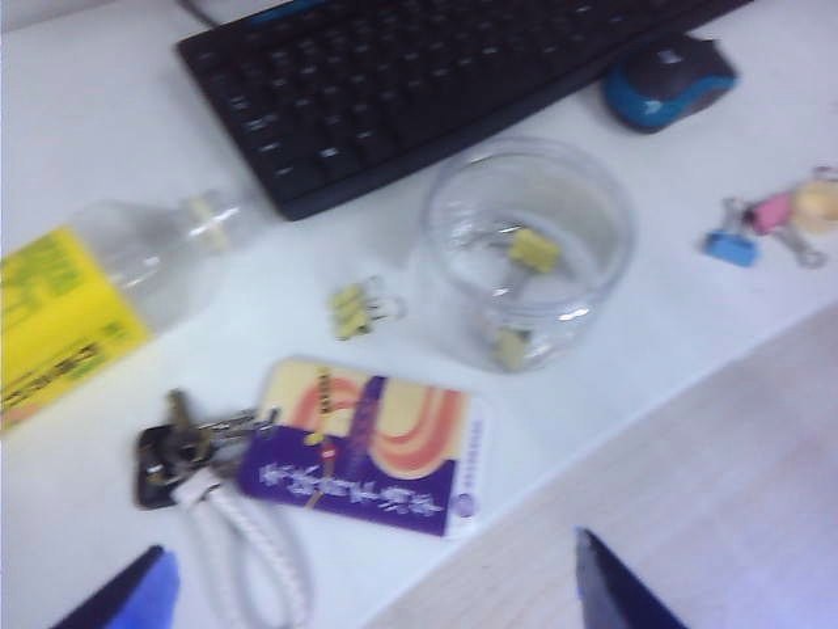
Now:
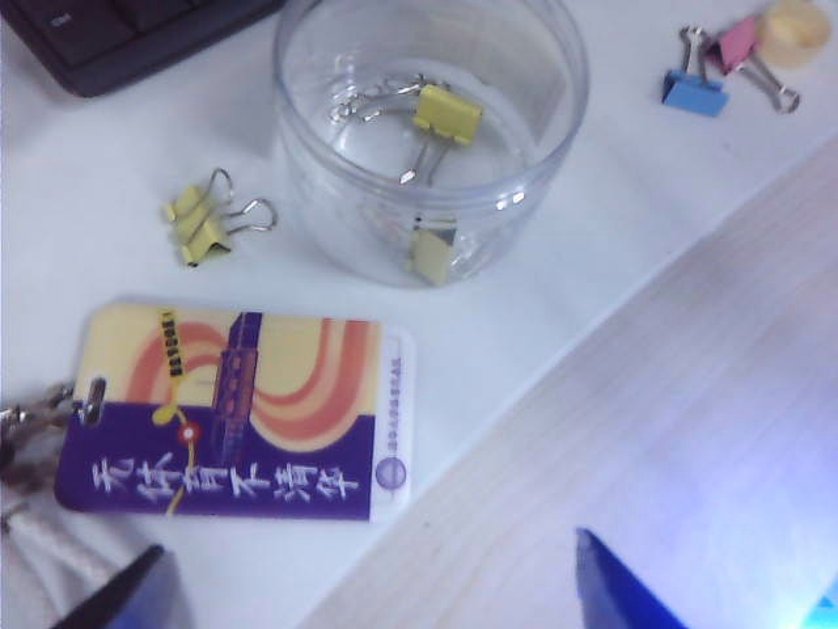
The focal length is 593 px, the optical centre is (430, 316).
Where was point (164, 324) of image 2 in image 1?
[320, 377]
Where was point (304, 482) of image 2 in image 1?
[401, 501]
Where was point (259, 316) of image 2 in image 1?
[384, 379]
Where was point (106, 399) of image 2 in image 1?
[279, 422]
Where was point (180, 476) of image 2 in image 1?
[317, 483]
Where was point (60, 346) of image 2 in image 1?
[251, 384]
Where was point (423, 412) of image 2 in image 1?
[494, 464]
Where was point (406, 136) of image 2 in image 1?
[503, 263]
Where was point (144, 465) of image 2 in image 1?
[296, 472]
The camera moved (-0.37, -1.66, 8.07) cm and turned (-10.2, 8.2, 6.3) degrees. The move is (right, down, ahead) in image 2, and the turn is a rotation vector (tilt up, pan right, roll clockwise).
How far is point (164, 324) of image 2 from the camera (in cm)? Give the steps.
In image 1: (320, 377)
Lens distortion: small
With the camera's turn undone = (320, 377) rotated by (10.2, -8.2, -6.3) degrees = (232, 288)
Parallax in x = 232 - 164 = 68 px
Pixels from centre = 232 - 430 = -198 px
Depth = (focal length · move right - pixels from centre · move ahead) / parallax = (593 · (-0.37) - (-198) · 8.07) / 68 = (-219.41 - (-1597.86)) / 68 = 1378.45 / 68 = 20.3 cm
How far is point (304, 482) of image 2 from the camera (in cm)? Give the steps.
In image 1: (401, 501)
Lens distortion: small
With the camera's turn undone = (401, 501) rotated by (10.2, -8.2, -6.3) degrees = (332, 399)
Parallax in y = 399 - 482 = -83 px
Pixels from centre = 399 - 316 = 83 px
Depth = (focal length · move down - pixels from centre · move ahead) / parallax = (593 · (-1.66) - 83 · 8.07) / (-83) = (-984.38 - 669.81) / (-83) = -1654.19 / (-83) = 19.9 cm
